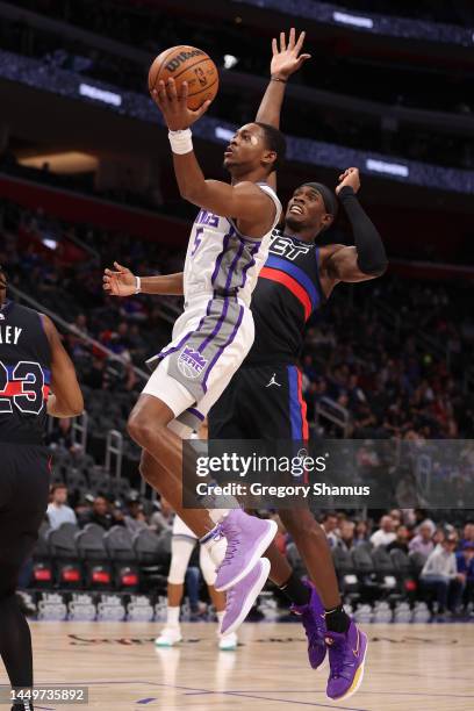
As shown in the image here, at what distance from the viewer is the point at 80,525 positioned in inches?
609

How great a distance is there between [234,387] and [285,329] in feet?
1.51

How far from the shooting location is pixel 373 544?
741 inches

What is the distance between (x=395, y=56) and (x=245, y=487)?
31334 millimetres

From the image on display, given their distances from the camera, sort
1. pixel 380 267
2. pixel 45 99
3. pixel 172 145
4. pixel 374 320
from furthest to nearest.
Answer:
pixel 374 320, pixel 45 99, pixel 380 267, pixel 172 145

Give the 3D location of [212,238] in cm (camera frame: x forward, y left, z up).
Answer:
(588, 12, 58)

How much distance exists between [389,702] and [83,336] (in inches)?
564

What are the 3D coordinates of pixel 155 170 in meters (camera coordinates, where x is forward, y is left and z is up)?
(33.28, 2.31, 5.22)

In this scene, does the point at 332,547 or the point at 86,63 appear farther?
the point at 86,63

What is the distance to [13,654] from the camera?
532cm

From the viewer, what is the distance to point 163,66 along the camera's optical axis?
546cm

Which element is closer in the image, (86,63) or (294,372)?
(294,372)

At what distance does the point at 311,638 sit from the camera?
21.8 feet

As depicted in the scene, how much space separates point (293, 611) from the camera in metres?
6.65

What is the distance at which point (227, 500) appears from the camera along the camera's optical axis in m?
5.91

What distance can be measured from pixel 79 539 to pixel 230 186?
9816 mm

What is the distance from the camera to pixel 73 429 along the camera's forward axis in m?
18.2

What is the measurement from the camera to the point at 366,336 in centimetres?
3123

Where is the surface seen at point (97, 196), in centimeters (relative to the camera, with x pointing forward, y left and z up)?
(3034, 359, 407)

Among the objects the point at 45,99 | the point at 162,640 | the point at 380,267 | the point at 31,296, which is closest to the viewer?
the point at 380,267

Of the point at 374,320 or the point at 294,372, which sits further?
the point at 374,320

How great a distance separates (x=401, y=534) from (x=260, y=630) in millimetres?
5407

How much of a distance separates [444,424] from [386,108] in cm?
1123
